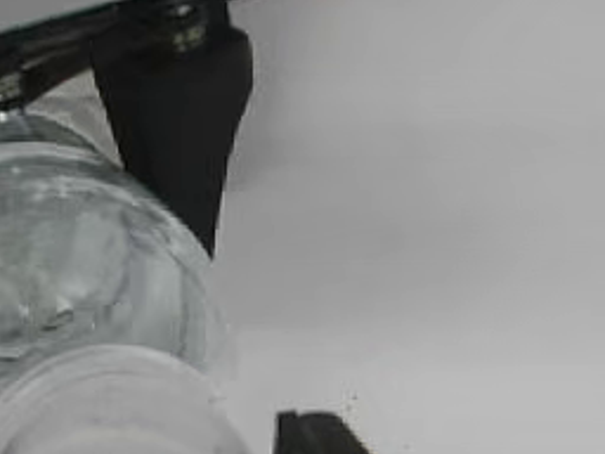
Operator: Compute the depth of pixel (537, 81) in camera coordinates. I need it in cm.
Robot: ~34.1 centimeters
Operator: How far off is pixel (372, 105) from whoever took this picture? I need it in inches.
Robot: ~12.8 inches
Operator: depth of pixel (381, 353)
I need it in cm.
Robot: ~34.0 centimeters
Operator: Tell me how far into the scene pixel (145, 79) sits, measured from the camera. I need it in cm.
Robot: ~22.1 centimeters
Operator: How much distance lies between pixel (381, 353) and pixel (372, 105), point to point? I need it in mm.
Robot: ~71 millimeters
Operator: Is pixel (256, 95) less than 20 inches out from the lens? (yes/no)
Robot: Yes
